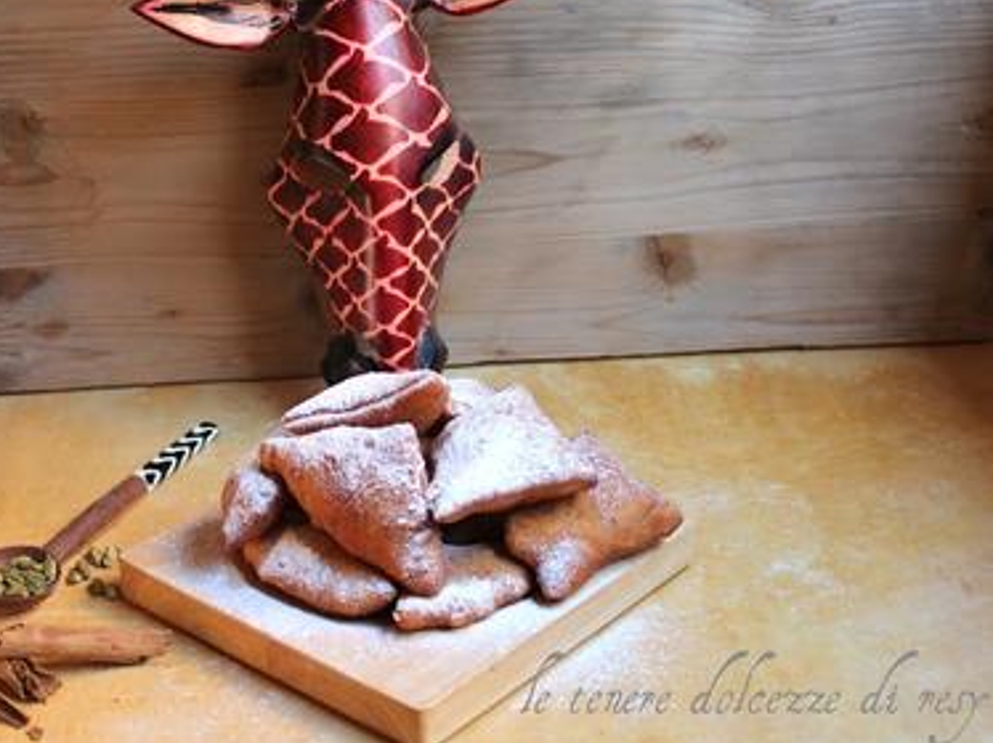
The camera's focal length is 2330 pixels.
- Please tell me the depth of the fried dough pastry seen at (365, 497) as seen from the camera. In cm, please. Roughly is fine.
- About 90 cm
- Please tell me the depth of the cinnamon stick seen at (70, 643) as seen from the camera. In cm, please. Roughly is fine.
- About 91 cm
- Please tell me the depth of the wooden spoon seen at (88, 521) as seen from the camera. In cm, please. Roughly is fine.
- About 101 cm
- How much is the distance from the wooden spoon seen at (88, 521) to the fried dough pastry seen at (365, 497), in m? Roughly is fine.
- About 0.16 m
